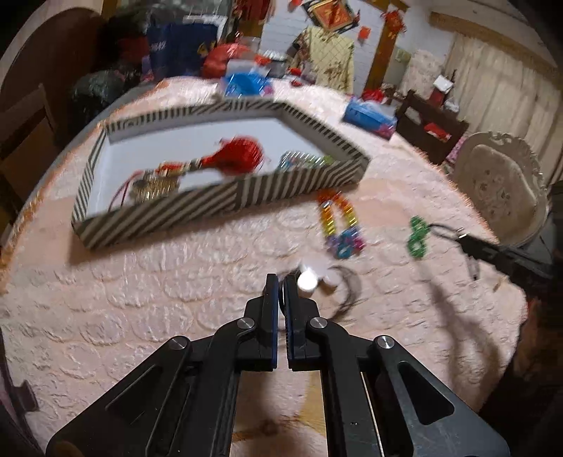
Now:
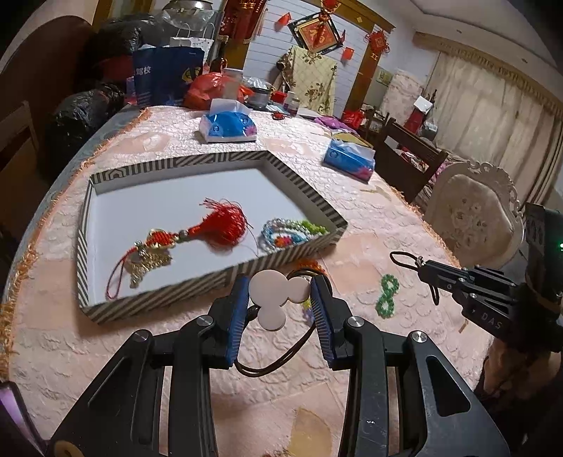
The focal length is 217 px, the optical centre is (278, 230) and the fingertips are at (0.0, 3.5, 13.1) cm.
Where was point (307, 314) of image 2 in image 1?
[330, 240]
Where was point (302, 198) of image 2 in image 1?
[321, 140]
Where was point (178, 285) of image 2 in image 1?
[181, 195]
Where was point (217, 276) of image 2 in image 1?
[225, 189]
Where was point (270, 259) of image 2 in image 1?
[287, 180]
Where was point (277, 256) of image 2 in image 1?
[294, 177]
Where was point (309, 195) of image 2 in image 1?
[328, 136]
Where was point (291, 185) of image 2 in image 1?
[310, 129]
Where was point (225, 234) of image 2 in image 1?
[239, 162]
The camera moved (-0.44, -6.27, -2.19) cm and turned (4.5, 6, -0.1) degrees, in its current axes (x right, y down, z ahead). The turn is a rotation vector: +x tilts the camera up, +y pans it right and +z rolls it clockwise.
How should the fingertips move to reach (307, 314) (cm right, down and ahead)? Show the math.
Match in image 1: (330, 240)
Lens distortion: too large to triangulate
Estimated depth ≈ 21.7 cm
Right of the camera ≈ 3.1 cm
Down from the camera ≈ 8.9 cm
Offset = (right, down, depth) − fingertips = (3.1, 8.9, 21.7) − (0.0, 3.5, 13.1) = (3.1, 5.4, 8.6) cm
Between the fingers? no
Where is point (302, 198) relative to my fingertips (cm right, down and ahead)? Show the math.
Match in image 1: (321, 140)
Lens distortion: too large to triangulate
Estimated depth ≈ 35.4 cm
Right of the camera = (x − centre x) × depth ÷ focal length = (302 − 278) × 35.4 ÷ 217 = 3.9 cm
Down from the camera = (y − centre y) × depth ÷ focal length = (198 − 230) × 35.4 ÷ 217 = -5.2 cm
Offset = (right, down, depth) − fingertips = (3.9, -5.2, 35.4) − (0.0, 3.5, 13.1) = (3.9, -8.7, 22.3) cm
Between the fingers? no
